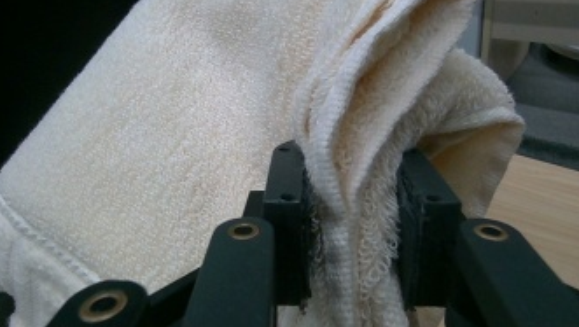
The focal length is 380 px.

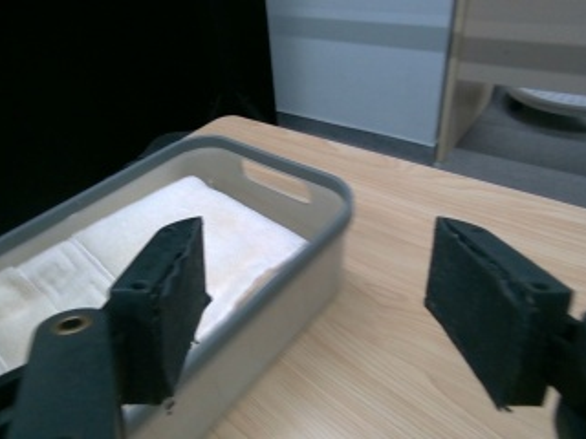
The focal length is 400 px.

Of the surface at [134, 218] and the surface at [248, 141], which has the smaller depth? surface at [134, 218]
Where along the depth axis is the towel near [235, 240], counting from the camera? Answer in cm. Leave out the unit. 30.7
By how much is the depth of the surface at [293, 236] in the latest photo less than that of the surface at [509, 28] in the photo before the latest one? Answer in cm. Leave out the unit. 90.5
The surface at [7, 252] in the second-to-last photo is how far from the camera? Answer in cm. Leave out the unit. 13.8
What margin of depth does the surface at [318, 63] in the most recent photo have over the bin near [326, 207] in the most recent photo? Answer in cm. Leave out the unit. 116.5
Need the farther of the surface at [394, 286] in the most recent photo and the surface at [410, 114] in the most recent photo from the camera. surface at [410, 114] in the most recent photo
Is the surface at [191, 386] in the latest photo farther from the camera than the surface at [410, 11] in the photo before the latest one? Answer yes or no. Yes.
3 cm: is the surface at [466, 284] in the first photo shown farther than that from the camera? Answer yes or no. Yes.
